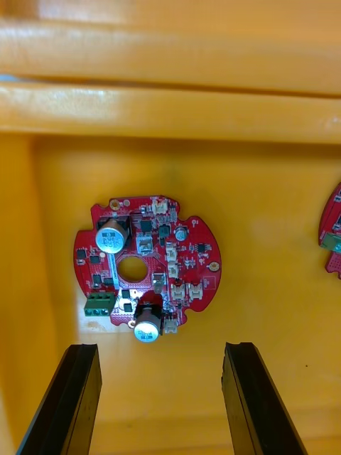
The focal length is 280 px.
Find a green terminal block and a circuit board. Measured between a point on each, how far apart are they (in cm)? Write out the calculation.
Green terminal block: at (101, 303), depth ≈ 17.1 cm
Circuit board: at (186, 264), depth ≈ 16.8 cm
Difference in the image plane ≈ 5.7 cm
Depth difference = 17.1 − 16.8 = 0.3 cm
Distance = √(difference in the image plane² + depth difference²) = √(5.7² + 0.3²) = 5.7 cm
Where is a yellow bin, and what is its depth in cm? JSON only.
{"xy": [249, 122], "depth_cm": 9.5}
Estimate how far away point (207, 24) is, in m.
0.140
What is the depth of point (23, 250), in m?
0.146
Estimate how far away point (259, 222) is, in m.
0.179
